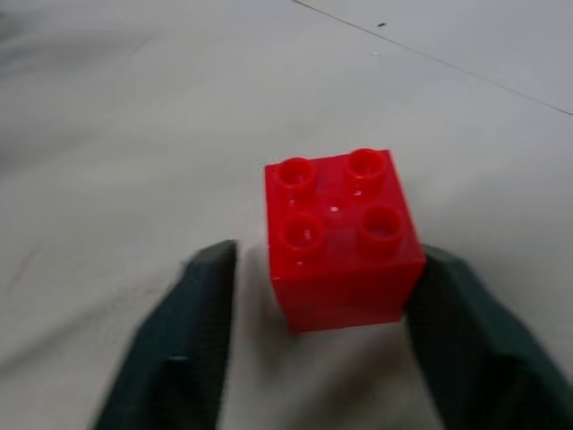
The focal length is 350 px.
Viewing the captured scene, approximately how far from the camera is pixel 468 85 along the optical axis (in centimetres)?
14.2

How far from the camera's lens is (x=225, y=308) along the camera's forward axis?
0.085 metres

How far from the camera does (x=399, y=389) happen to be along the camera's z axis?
3.19 inches

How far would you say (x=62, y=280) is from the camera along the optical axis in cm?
11.3

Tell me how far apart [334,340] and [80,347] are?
0.234 ft

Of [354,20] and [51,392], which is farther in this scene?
[354,20]

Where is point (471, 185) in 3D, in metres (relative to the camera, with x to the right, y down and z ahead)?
(0.059, -0.009, 0.109)

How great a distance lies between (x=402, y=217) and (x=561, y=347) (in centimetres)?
4.8

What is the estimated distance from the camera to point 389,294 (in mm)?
81

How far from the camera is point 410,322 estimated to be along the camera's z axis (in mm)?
86

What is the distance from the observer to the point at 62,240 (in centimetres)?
12.2

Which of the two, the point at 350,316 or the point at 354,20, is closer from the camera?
the point at 350,316

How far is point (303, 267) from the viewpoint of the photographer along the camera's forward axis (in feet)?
0.243

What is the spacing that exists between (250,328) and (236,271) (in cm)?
1.6

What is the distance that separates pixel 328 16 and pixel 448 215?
5.50 inches

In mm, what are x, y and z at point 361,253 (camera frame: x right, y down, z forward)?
(17, 8, 73)

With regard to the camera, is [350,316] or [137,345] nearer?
[137,345]

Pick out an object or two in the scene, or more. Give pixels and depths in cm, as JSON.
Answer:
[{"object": "red cube", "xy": [342, 236], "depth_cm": 7.7}]
